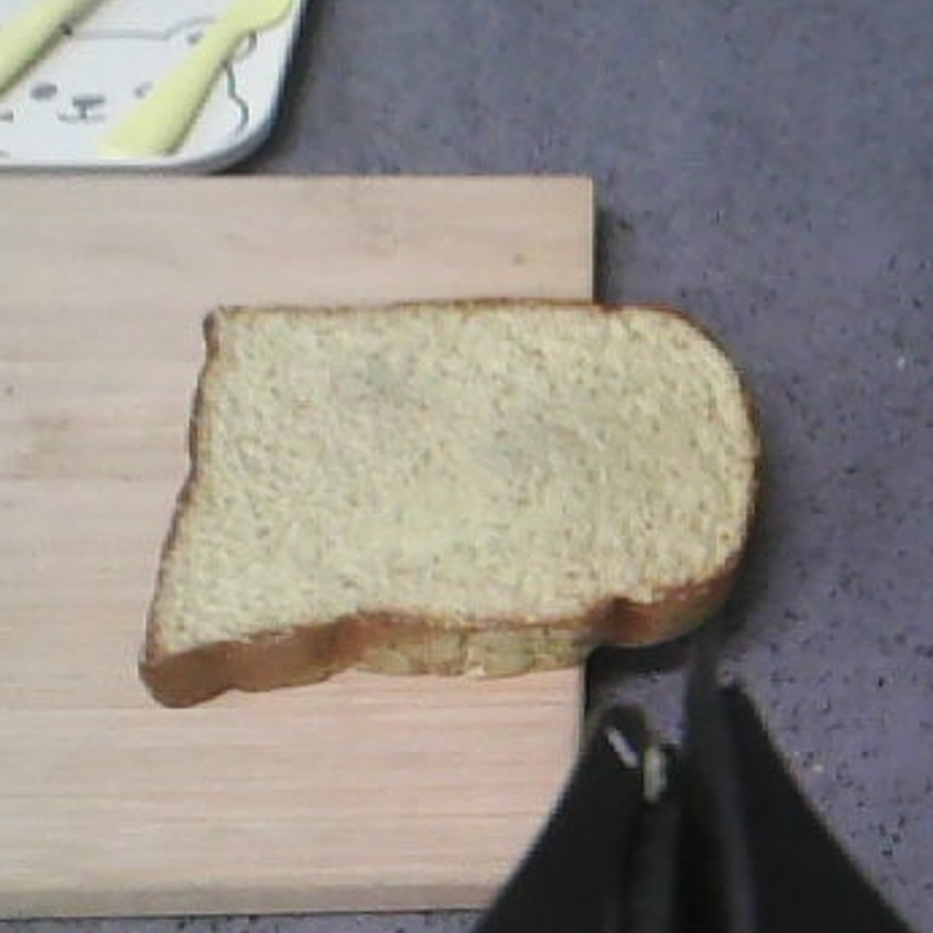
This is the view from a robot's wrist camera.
For the brown-crusted bread slice, what's the left/right correction for the gripper (millimeters)?

54 left

Along the tool's pointing axis, how far past the tip is the brown-crusted bread slice (millimeters)?

202

